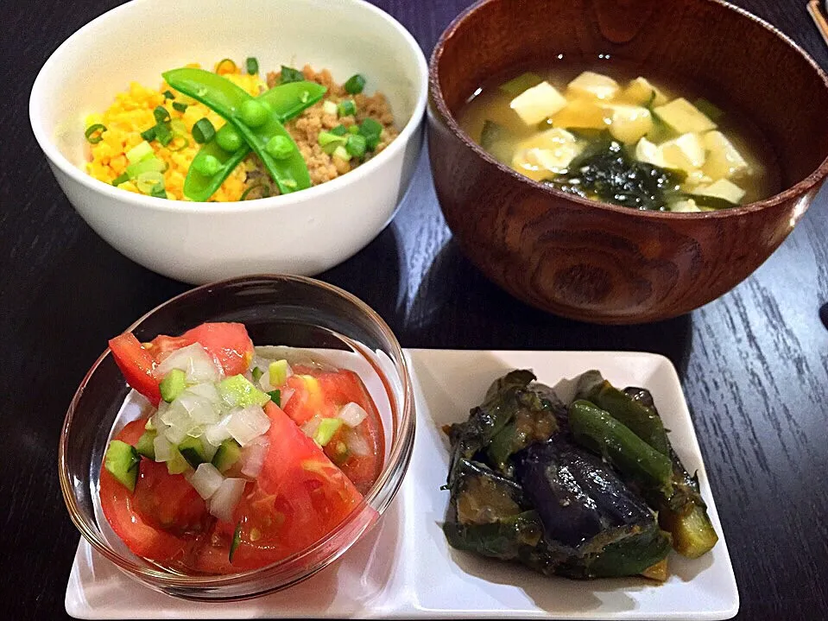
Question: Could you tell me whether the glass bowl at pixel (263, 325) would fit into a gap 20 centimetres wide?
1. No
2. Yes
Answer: 2.

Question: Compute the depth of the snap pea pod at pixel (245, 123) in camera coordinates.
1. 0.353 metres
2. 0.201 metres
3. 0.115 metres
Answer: 1.

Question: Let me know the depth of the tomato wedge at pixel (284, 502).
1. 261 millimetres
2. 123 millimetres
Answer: 1.

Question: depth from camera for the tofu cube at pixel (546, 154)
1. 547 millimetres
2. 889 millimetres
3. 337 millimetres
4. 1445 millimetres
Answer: 3.

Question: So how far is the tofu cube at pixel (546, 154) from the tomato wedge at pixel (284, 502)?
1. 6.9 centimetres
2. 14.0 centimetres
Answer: 2.

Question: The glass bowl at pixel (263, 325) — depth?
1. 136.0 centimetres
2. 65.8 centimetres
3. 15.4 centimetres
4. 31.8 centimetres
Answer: 4.

